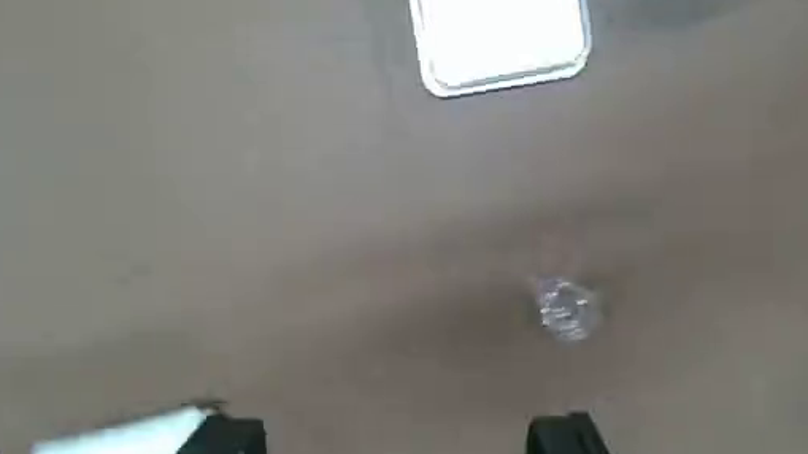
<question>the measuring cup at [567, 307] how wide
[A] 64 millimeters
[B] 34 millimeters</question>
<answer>A</answer>
